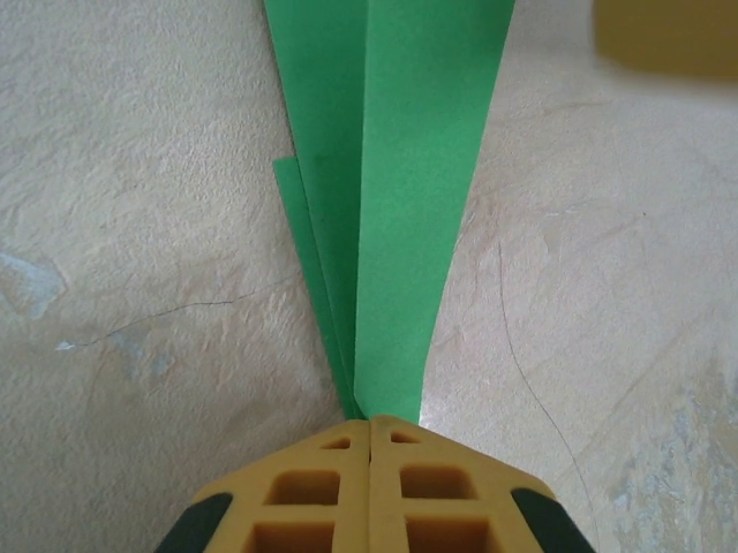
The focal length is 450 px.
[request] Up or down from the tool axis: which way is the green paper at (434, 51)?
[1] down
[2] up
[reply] [2]
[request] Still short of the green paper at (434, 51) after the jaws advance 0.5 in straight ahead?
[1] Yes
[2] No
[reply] [1]
